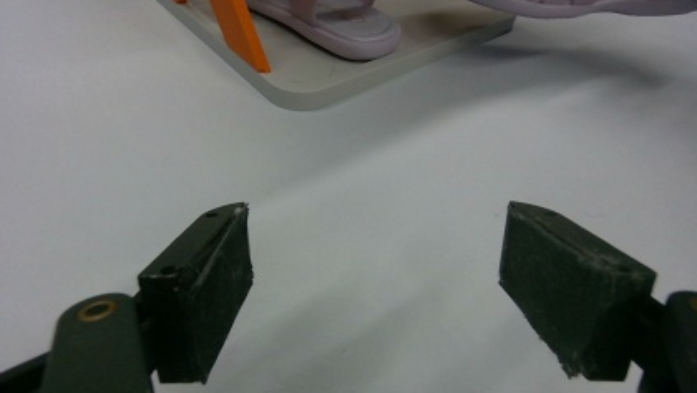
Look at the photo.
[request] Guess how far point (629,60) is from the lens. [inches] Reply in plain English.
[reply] Roughly 11.6 inches from the viewpoint.
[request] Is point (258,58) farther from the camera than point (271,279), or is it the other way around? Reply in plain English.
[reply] Farther: point (258,58)
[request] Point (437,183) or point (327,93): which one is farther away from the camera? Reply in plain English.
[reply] Point (327,93) is deeper.
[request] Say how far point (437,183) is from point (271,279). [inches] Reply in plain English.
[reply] Somewhere around 3.6 inches.
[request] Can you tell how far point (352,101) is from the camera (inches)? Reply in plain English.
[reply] Estimated at 8.5 inches.
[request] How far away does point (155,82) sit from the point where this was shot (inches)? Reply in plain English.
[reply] Somewhere near 8.2 inches.
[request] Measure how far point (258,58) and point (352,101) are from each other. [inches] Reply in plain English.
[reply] It's about 2.3 inches.
